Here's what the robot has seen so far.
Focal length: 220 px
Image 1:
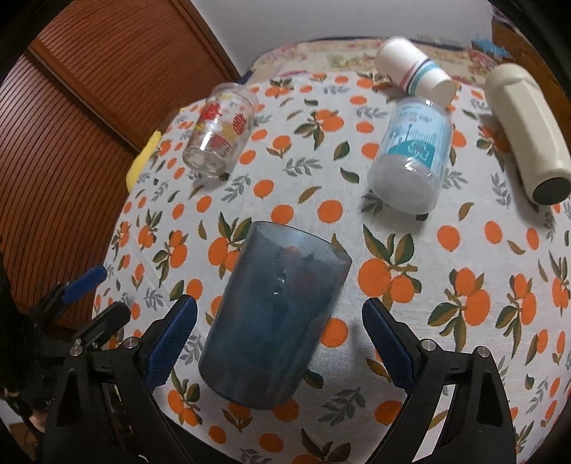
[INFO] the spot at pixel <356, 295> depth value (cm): 14.5
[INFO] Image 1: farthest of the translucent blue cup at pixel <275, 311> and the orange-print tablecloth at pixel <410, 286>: orange-print tablecloth
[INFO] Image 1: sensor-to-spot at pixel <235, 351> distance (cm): 9.8
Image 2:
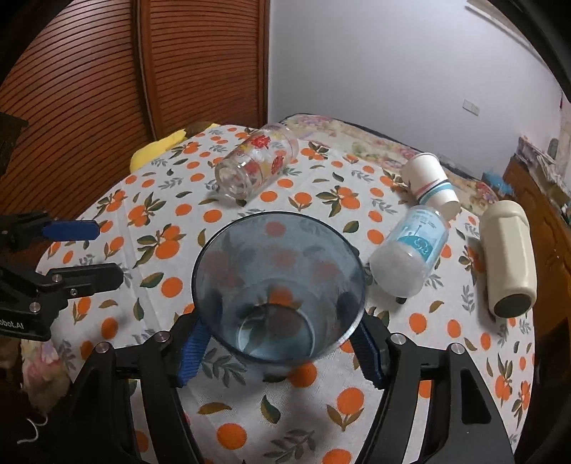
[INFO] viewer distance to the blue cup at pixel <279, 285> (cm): 13.6
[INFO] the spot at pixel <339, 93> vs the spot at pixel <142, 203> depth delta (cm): 144.6
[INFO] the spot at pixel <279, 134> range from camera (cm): 25.7
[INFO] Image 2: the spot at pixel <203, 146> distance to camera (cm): 35.7
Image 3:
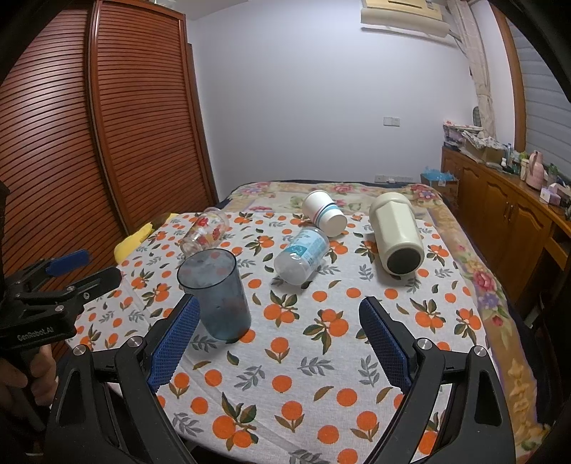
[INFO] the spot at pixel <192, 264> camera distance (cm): 22.6
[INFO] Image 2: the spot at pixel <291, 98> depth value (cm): 195.5
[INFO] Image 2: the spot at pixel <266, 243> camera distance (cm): 11.1
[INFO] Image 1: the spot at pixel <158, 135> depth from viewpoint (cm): 51.0
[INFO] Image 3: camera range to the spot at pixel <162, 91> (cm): 88.0
